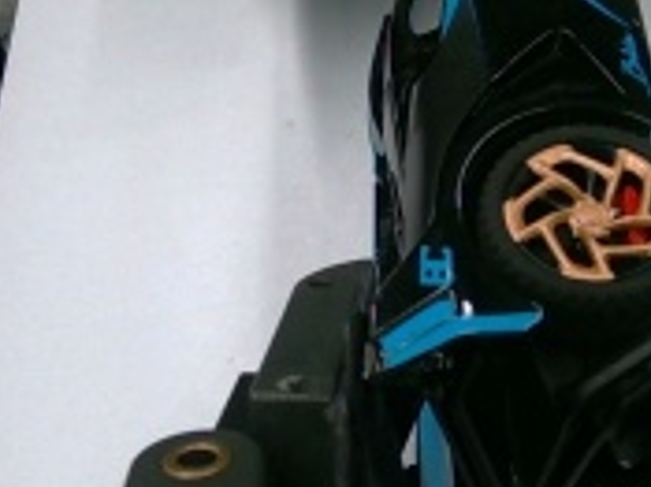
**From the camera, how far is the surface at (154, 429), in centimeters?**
Around 14.2 centimeters

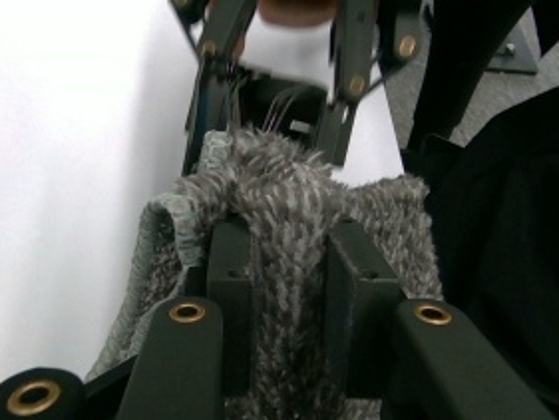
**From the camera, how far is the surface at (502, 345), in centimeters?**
Around 31.5 centimeters

